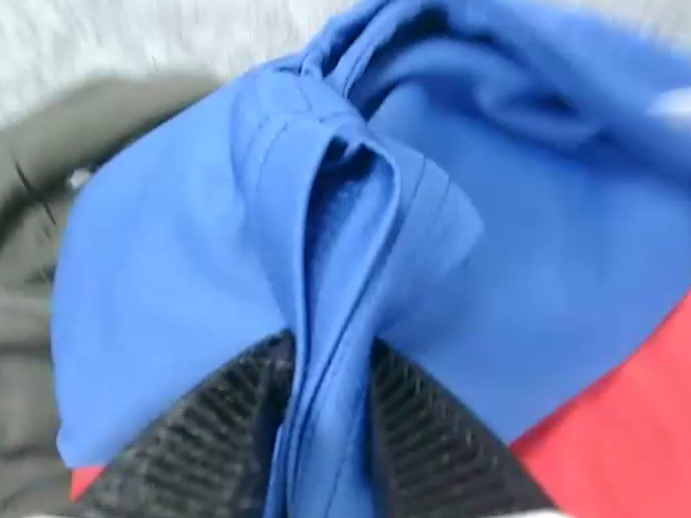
Prompt: Can you estimate how far the point at (277, 392) is from the point at (148, 67) in meters?
Response: 0.196 m

Prompt: farther from camera: the point at (20, 512) or the point at (148, 67)?
Response: the point at (148, 67)

Prompt: I'd like the distance from the camera to the point at (277, 392). (in meters)
Response: 0.116 m

